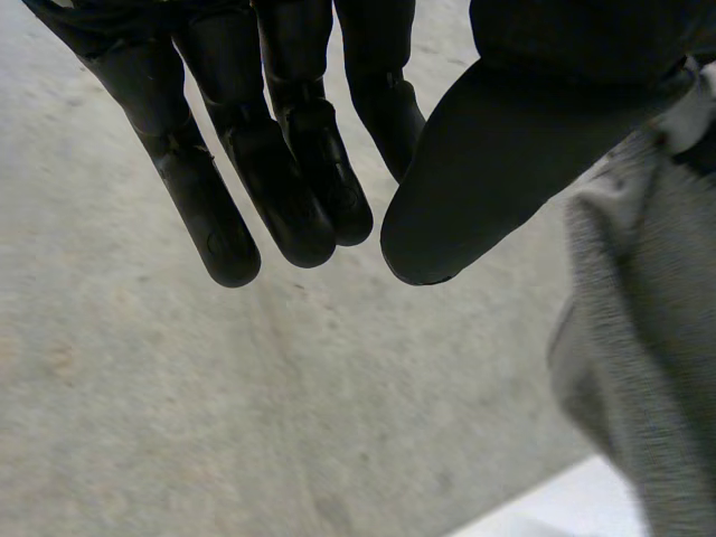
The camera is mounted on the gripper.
Query: Is the gap between the camera and the surface at (451, 65) smaller than 700 mm?
Result: nope
Query: What's the 3D distance the surface at (182, 469) to the surface at (451, 65)? I need it in mm. Reply in plain English.
Result: ~881 mm
Query: What's the camera's distance to the surface at (196, 410)? I need it in mm. Reply in plain English.
Result: That's 592 mm.
